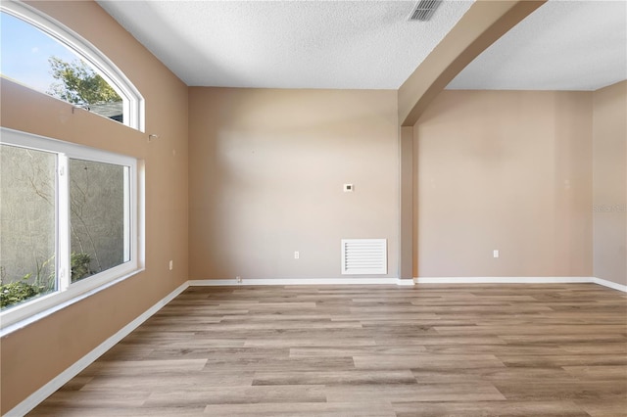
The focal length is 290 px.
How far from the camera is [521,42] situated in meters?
2.90

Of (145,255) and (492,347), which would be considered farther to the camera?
(145,255)

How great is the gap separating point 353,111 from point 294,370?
11.3 ft

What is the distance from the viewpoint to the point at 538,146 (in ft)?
14.1

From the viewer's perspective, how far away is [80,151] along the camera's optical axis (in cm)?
222

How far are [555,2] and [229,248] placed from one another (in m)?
4.30

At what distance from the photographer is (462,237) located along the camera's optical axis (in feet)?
14.1

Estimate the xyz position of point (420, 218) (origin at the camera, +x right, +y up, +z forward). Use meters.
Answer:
(1.60, -0.15, 4.29)

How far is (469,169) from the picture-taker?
4277 mm

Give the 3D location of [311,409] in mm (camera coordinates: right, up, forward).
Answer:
(-15, -1232, 1760)

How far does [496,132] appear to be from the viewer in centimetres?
428

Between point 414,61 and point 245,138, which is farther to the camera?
point 245,138

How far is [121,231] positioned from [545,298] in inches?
198

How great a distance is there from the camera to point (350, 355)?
234 cm

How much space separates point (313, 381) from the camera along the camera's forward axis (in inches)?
79.6

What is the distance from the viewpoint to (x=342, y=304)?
3.45 m

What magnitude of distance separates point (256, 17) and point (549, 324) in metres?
4.07

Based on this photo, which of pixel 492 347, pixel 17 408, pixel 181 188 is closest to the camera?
pixel 17 408

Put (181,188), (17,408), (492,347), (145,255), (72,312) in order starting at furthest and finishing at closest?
(181,188) > (145,255) > (492,347) > (72,312) > (17,408)

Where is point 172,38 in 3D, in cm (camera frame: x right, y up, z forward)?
(-138, 167, 282)

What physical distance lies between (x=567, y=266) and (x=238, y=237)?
495 cm

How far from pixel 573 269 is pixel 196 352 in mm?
5266
